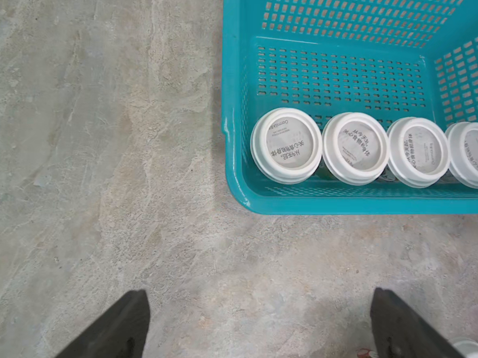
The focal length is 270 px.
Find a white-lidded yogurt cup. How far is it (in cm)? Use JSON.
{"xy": [287, 146], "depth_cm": 26.5}
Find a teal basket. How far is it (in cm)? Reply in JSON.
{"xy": [349, 33], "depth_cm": 37.3}
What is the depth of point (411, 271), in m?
0.33
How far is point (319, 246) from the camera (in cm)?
31.6
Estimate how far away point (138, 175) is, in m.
0.30
